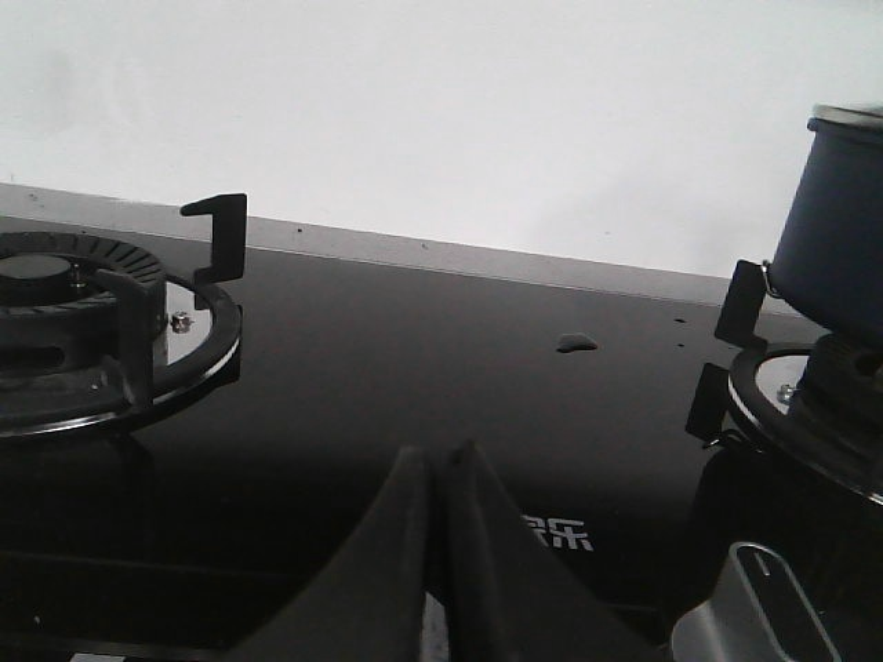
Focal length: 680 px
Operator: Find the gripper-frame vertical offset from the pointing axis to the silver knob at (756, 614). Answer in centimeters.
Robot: Down by 5.5 cm
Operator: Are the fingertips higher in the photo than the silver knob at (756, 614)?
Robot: Yes
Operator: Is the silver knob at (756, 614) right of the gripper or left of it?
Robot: Right
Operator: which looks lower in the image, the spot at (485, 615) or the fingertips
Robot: The spot at (485, 615)
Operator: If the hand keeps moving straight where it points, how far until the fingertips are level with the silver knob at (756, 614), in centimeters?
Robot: About 2.9 cm
